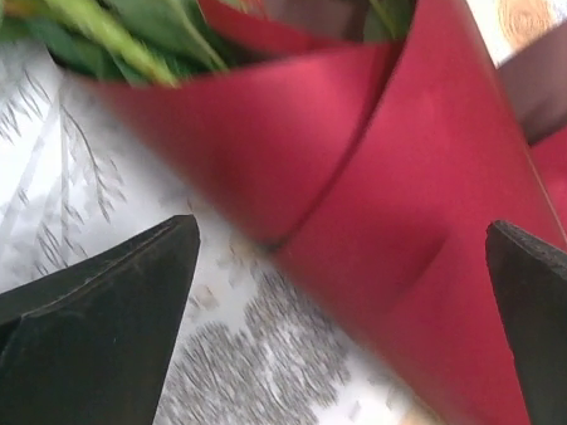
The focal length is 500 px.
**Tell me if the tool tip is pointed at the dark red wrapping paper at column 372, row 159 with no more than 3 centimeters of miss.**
Yes.

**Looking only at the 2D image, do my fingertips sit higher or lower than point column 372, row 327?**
Higher.

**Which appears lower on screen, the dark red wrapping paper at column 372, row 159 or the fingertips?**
The fingertips.

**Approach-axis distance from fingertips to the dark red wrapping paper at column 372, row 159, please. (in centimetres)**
1.7 centimeters.

